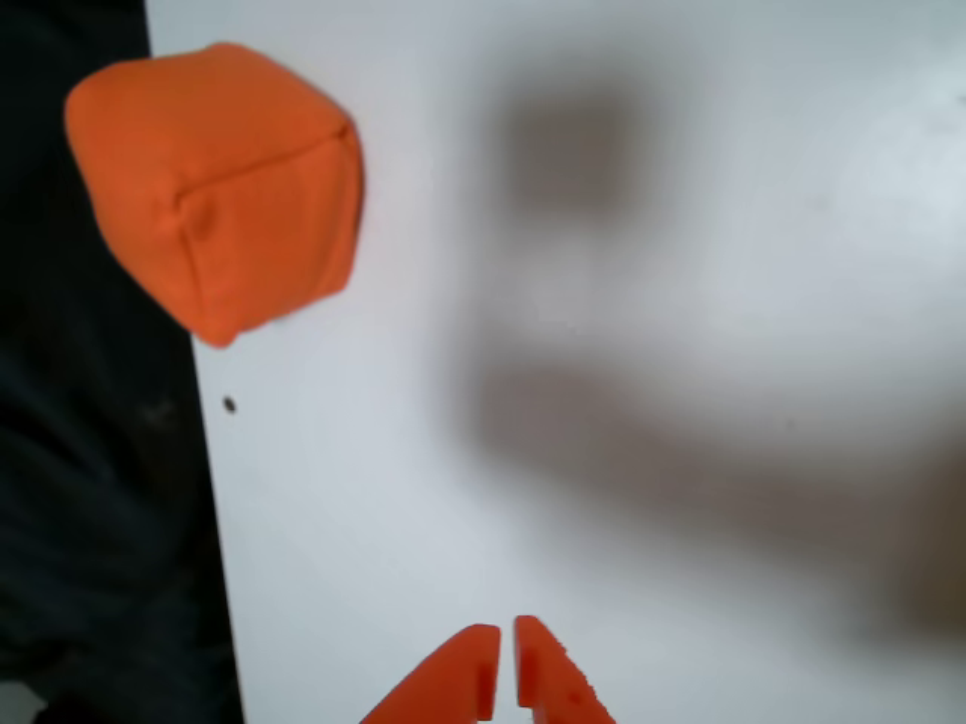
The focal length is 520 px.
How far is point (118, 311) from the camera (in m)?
0.29
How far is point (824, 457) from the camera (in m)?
0.13
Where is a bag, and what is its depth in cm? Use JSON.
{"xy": [219, 180], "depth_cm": 13.0}
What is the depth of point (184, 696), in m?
0.57
